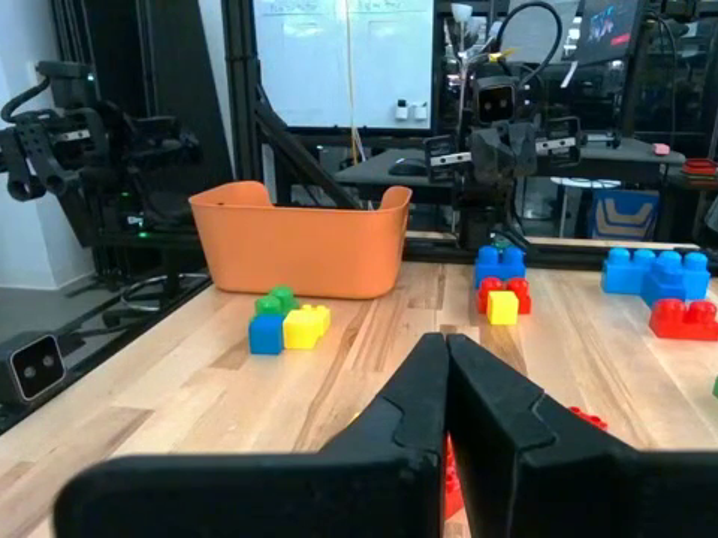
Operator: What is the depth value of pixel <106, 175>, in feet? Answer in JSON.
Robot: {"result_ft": 3}
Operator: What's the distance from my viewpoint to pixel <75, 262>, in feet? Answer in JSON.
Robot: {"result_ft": 10}
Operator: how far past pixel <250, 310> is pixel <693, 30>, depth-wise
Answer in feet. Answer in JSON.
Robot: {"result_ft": 9}
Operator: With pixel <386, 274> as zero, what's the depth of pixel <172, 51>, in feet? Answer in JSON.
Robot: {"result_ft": 7}
